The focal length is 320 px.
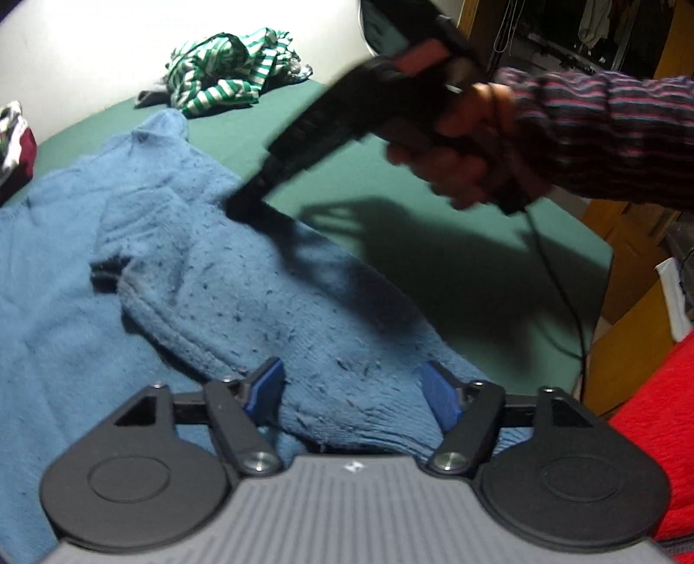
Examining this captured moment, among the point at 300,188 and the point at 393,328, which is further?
the point at 300,188

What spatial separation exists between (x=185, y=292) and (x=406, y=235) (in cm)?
17.1

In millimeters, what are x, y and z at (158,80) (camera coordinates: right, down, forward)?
(-389, -406, 442)

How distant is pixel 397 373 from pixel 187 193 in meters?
0.204

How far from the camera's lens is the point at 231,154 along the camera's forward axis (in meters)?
0.309

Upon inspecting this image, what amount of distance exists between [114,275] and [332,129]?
0.567 feet

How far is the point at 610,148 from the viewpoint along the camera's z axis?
160mm

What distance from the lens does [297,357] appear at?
6.31 inches

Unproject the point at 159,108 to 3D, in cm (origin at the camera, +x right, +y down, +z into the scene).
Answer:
(-32.9, -30.0, 39.9)

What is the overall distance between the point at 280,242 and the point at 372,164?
171 millimetres

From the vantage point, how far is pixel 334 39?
2.349ft

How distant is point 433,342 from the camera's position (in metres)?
0.171

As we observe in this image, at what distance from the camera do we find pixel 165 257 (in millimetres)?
184

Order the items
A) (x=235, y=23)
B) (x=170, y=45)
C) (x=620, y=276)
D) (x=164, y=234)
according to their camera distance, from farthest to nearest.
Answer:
(x=620, y=276) > (x=235, y=23) > (x=170, y=45) > (x=164, y=234)

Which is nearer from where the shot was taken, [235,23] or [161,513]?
[161,513]

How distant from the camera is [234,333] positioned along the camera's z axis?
166mm

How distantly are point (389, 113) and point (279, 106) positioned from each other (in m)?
0.338

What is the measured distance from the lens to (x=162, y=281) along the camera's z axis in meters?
0.174

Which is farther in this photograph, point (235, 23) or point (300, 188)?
point (235, 23)

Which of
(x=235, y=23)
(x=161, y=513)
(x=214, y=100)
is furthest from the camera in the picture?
(x=235, y=23)

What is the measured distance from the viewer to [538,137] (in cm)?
17.5

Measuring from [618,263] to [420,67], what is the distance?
1481 millimetres

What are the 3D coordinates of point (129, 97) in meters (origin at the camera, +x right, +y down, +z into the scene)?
(-0.466, -0.391, 0.448)
